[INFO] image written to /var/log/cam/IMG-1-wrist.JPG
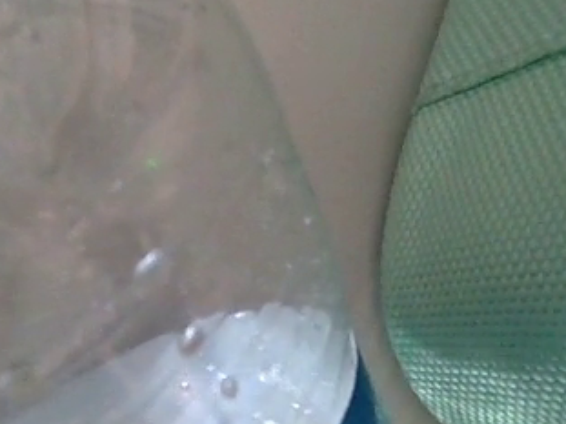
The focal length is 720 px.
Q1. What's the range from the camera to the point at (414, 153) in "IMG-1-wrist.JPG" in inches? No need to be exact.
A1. Estimated at 4 inches.

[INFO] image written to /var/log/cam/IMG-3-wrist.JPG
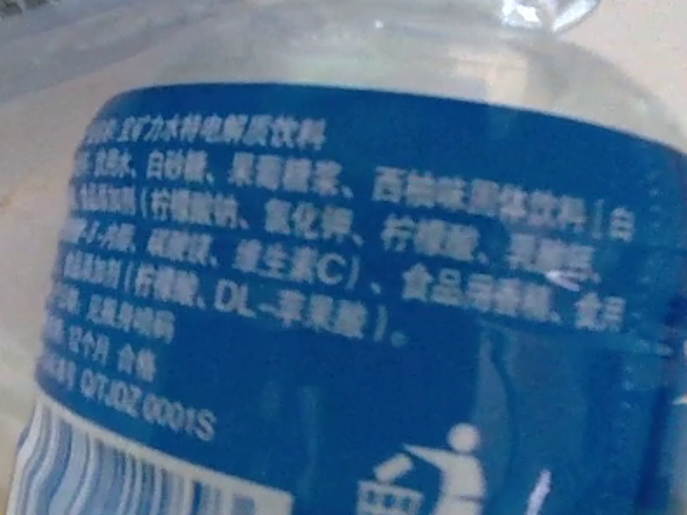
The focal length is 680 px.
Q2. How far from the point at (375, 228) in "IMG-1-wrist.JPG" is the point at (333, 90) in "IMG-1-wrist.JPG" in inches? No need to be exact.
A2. ~1 inch

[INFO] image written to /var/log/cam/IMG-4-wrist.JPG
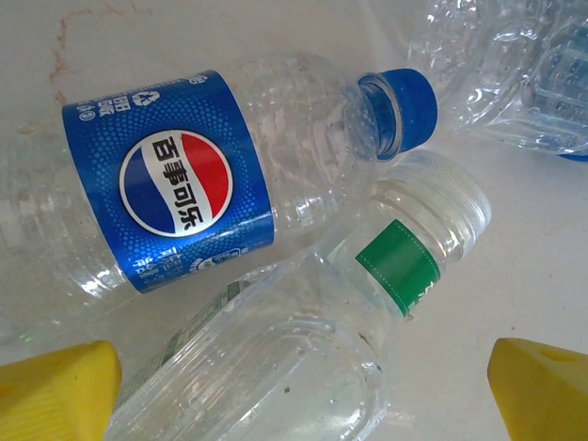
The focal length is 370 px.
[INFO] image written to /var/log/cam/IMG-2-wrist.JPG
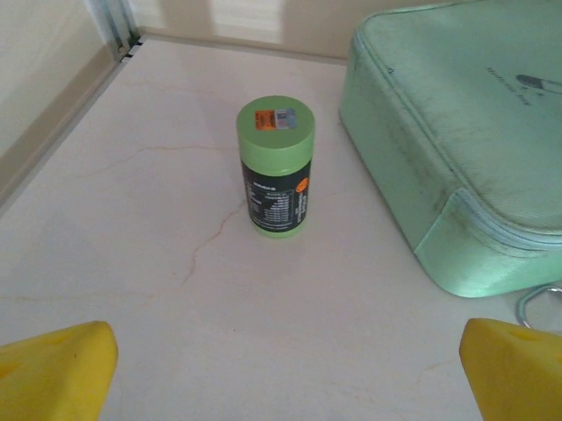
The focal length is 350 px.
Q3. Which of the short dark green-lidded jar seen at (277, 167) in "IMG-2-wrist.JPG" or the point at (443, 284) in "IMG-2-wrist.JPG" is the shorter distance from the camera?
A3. The short dark green-lidded jar seen at (277, 167) in "IMG-2-wrist.JPG" is nearer the lens.

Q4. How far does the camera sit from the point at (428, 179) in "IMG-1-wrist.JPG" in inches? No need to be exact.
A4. 4 inches from the camera.

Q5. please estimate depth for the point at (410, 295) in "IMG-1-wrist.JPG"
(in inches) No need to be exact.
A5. The camera is 4 inches from the point at (410, 295) in "IMG-1-wrist.JPG".

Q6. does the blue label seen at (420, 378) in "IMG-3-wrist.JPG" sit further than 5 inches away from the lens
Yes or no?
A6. No.

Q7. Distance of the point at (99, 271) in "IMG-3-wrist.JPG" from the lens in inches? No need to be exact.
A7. Its depth is about 3 inches.

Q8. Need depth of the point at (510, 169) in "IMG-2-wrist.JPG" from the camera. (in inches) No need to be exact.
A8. It's roughly 8 inches from the lens.

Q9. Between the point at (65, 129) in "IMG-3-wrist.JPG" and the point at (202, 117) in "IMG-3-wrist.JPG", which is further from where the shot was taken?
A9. I think the point at (65, 129) in "IMG-3-wrist.JPG".

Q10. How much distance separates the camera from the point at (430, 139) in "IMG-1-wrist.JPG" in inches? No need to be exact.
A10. 4 inches or so.

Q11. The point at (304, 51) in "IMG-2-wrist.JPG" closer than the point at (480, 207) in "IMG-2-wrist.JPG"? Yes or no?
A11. No.

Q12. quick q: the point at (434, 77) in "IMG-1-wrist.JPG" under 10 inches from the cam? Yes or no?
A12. Yes.

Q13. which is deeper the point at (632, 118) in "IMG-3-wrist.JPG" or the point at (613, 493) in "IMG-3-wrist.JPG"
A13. The point at (632, 118) in "IMG-3-wrist.JPG", it's more distant.

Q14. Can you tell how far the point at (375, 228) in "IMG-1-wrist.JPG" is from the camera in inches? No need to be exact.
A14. 5 inches.

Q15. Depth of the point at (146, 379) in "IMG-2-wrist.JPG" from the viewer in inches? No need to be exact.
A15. Around 9 inches.

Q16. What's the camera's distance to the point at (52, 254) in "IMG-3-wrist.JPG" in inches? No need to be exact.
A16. Close to 4 inches.

